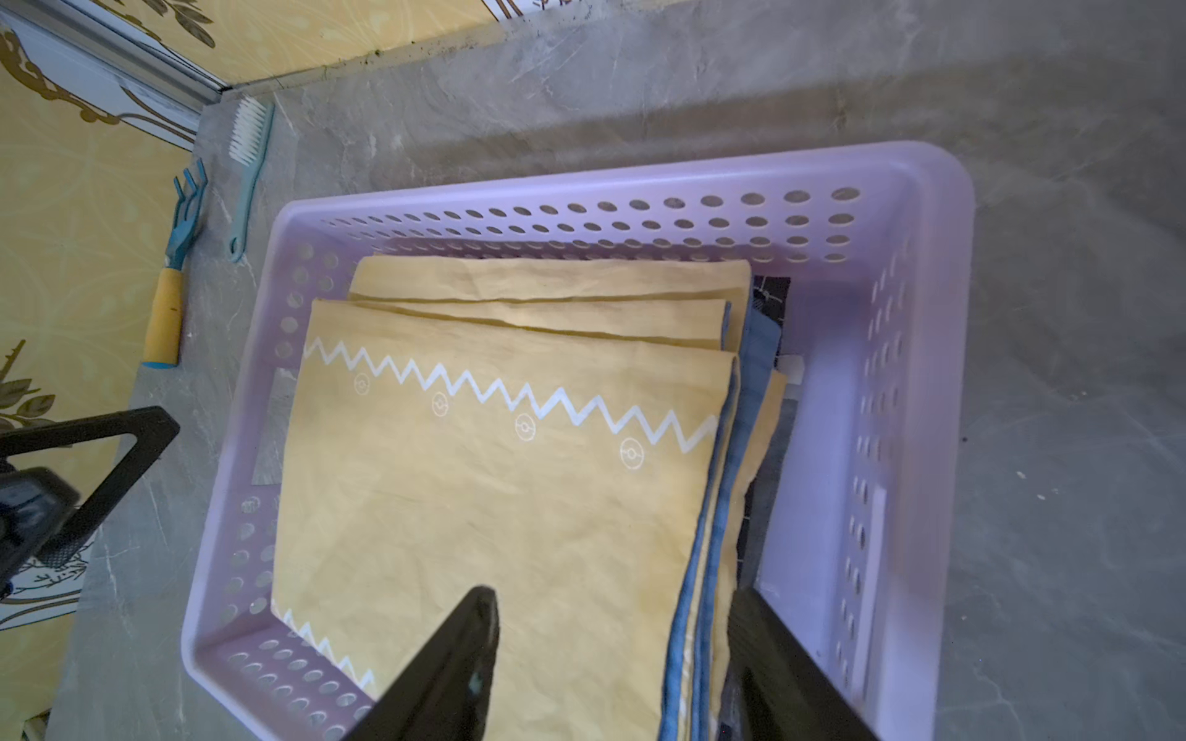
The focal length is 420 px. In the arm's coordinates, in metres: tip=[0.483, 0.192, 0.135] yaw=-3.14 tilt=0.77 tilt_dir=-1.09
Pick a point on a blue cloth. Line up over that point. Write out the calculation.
Blue cloth: at (720, 514)
Where the gripper would land: (667, 560)
Offset right in the picture ≈ 0.018 m
Offset up in the picture ≈ 0.015 m
Picture right, in the arm's axes = (cos(yaw), sin(yaw)) = (cos(-3.14), sin(-3.14)) = (-1.000, -0.002)
Picture up, in the arm's axes = (-sin(yaw), cos(yaw)) = (0.002, -1.000)
Move = offset right × picture right + offset up × picture up = 0.018 × (-1.000, -0.002) + 0.015 × (0.002, -1.000) = (-0.018, -0.015) m
Target = tip + move = (0.483, 0.192) + (-0.018, -0.015) = (0.465, 0.177) m
Distance to move = √((-0.018)² + (-0.015)²) = 0.023 m
Lined up to begin with (within 0.02 m)? 0.023 ≥ 0.02, so no
